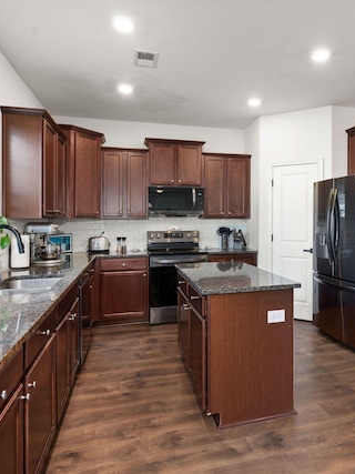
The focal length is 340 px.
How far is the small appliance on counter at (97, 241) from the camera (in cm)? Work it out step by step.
Opposite edges: (87, 243), (110, 243)
Actual size ≈ 30.6 cm
Apparent size = 110 − 87 = 23 px
Depth = focal length × actual size ÷ apparent size = 340 × 30.6 ÷ 23 = 452.3 cm
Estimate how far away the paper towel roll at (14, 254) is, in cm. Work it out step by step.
Opposite edges: (21, 234), (21, 268)
Actual size ≈ 31.0 cm
Apparent size = 268 − 234 = 34 px
Depth = focal length × actual size ÷ apparent size = 340 × 31.0 ÷ 34 = 310.0 cm
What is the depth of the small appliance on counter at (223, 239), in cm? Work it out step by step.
Opposite edges: (225, 226), (221, 249)
Actual size ≈ 35.6 cm
Apparent size = √((225 − 221)² + (249 − 226)²) = 23 px
Depth = focal length × actual size ÷ apparent size = 340 × 35.6 ÷ 23 = 526.3 cm
